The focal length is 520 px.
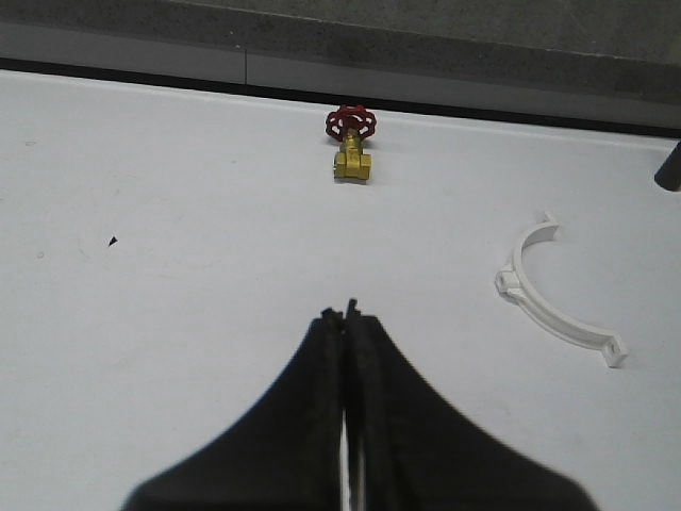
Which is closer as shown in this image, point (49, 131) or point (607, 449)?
point (607, 449)

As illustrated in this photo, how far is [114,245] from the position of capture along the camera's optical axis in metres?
0.416

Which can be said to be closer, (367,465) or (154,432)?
(367,465)

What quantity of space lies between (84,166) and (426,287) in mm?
321

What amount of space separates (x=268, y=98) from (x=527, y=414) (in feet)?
1.362

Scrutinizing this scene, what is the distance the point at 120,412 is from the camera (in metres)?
0.328

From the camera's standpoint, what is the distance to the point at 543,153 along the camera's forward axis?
586 mm

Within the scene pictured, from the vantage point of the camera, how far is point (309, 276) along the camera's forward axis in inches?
16.66

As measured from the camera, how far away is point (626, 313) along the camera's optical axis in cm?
43.9

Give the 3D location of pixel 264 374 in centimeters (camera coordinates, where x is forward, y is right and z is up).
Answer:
(35.9, -5.3, -9.8)

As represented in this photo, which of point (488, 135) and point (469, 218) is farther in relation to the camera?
point (488, 135)

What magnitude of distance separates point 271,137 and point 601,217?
342 mm

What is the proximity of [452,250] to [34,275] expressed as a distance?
1.097 feet

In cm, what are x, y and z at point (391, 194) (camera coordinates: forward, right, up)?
(50.7, 4.8, 3.7)

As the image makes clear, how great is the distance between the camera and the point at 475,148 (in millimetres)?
575

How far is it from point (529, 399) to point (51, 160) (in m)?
0.445

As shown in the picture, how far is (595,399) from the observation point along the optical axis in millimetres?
380

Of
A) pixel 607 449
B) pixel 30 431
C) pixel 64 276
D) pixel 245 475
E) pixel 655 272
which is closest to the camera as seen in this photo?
pixel 245 475

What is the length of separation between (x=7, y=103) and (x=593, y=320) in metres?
0.577

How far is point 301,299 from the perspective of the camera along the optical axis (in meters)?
0.406

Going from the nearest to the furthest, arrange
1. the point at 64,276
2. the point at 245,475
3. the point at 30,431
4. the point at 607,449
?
the point at 245,475, the point at 30,431, the point at 607,449, the point at 64,276

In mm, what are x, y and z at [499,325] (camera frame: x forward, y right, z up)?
(414, 125, -74)

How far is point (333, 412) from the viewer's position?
82mm
